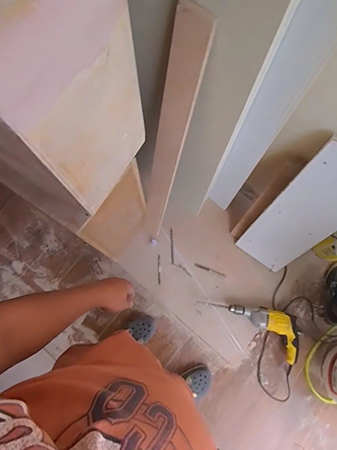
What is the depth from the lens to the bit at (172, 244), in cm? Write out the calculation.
Opposite edges: (171, 228), (173, 265)
Physical size parallel to the image plane ≈ 16.1 cm
Apparent size = √((173 − 171)² + (265 − 228)²) = 37 px
Focal length ≈ 290 px
Depth = focal length × physical size / apparent size = 290 × 16.1 / 37 = 126.2 cm
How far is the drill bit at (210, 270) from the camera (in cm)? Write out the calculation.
Opposite edges: (194, 264), (225, 275)
Physical size parallel to the image plane ≈ 14.5 cm
Apparent size = √((225 − 194)² + (275 − 264)²) = 33 px
Depth = focal length × physical size / apparent size = 290 × 14.5 / 33 = 127.4 cm
